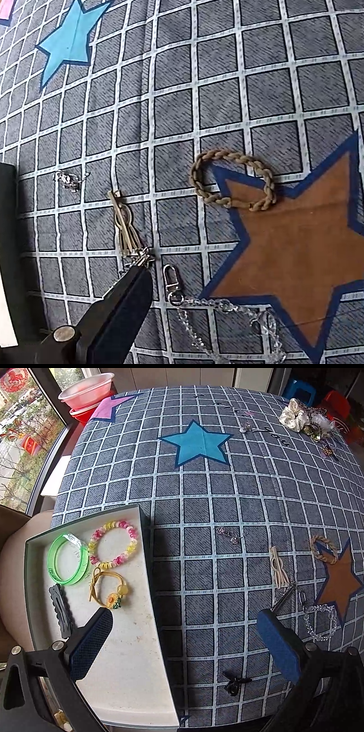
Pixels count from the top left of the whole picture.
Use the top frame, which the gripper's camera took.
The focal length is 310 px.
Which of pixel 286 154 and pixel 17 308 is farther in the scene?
pixel 17 308

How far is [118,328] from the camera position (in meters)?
0.087

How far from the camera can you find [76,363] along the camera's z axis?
0.070 meters

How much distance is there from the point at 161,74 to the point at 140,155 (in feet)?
0.232

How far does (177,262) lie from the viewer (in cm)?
23.0

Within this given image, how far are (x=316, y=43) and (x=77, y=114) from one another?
23.1 centimetres

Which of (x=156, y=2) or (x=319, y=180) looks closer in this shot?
(x=319, y=180)

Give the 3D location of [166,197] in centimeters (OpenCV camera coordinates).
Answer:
(-1.2, 1.1, 23.9)

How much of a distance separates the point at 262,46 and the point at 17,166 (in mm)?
299

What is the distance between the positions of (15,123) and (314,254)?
1.205 ft

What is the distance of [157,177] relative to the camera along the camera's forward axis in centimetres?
24.3

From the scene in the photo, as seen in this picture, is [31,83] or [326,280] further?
[31,83]

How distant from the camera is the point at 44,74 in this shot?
0.337 m

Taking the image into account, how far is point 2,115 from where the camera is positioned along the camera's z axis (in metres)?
0.374

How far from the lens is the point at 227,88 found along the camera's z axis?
0.230 meters

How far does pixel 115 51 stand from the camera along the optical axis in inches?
11.39

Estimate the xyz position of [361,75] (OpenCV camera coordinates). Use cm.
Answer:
(12.5, -7.9, 18.5)
